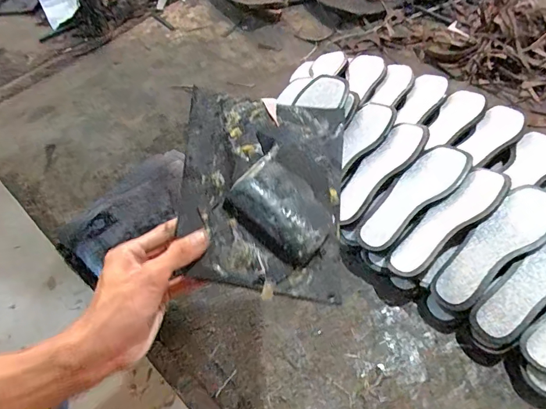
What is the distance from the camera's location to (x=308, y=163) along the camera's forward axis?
43.1 centimetres

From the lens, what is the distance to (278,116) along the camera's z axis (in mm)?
446

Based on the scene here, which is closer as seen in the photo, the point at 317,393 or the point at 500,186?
the point at 317,393

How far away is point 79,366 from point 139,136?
0.702m

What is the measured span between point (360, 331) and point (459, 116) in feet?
1.510

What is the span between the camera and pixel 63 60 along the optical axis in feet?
3.521

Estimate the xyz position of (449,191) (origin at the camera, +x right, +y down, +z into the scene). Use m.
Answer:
(0.289, -0.022, 0.673)

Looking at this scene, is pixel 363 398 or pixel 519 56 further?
pixel 519 56

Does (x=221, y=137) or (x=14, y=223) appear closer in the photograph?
(x=221, y=137)

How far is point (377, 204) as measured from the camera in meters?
0.690

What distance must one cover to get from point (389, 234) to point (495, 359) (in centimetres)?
23.1

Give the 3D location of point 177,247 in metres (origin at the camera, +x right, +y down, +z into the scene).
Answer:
(-0.088, 0.039, 0.370)

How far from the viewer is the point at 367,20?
1119 mm

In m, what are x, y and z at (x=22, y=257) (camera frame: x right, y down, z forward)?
(-0.441, 0.092, 0.696)

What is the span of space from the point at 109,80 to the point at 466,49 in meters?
0.898

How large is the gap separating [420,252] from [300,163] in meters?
0.317

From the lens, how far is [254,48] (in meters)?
1.100

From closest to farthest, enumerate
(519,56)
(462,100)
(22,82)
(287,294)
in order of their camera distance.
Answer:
(287,294)
(462,100)
(519,56)
(22,82)

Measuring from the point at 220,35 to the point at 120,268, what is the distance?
3.165ft

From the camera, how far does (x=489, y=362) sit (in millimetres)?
601

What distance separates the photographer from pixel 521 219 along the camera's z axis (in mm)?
624

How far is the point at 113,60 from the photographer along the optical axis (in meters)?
1.071

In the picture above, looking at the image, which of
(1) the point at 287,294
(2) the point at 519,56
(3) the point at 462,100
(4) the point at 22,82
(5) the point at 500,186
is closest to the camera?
(1) the point at 287,294
